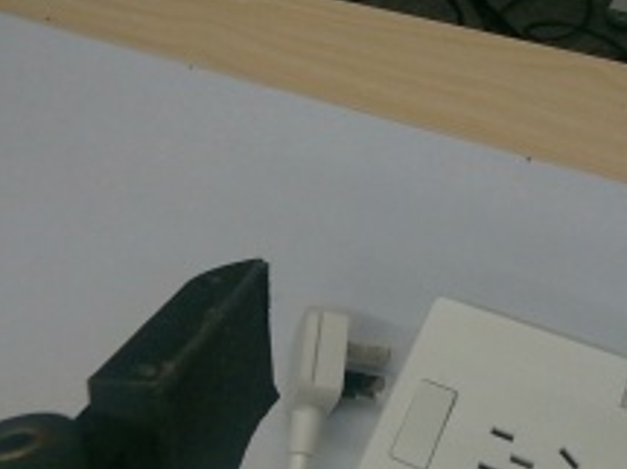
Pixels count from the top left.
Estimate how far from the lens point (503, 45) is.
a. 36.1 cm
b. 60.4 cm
a
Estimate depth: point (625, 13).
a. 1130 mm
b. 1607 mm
a
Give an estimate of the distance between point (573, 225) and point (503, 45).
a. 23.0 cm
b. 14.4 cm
b
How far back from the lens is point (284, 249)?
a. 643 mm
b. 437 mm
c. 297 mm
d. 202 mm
c
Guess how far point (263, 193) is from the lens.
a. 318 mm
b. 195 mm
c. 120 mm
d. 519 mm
a
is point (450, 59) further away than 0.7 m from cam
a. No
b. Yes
a
